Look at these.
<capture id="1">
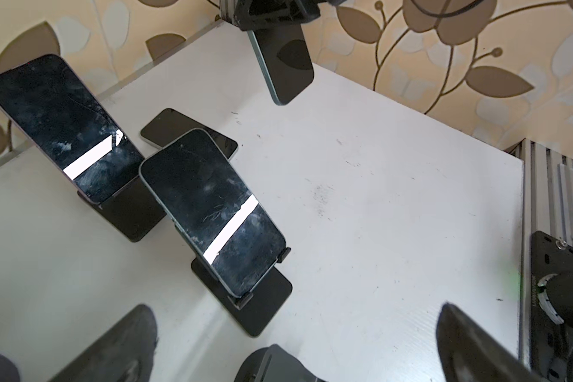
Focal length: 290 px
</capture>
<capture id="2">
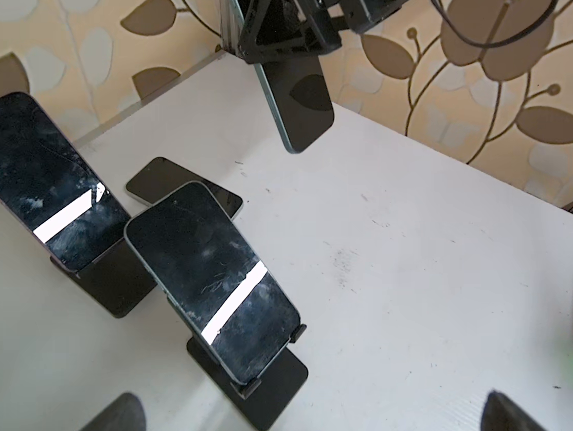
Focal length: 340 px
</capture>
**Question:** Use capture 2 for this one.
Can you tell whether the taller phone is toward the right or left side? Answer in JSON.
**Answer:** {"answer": "left"}

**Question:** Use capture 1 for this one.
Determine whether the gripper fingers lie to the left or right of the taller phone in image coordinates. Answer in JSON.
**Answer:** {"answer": "right"}

